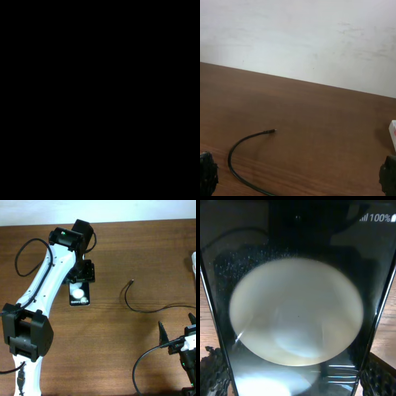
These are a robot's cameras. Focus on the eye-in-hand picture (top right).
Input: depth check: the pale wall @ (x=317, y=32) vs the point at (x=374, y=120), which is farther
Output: the pale wall @ (x=317, y=32)
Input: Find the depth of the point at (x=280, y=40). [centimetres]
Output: 60 centimetres
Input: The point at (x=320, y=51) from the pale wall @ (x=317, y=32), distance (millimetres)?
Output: 61 millimetres
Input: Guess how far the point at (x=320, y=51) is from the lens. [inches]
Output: 23 inches
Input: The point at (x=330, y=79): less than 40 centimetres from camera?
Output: nope
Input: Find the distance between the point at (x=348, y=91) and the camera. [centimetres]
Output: 60 centimetres
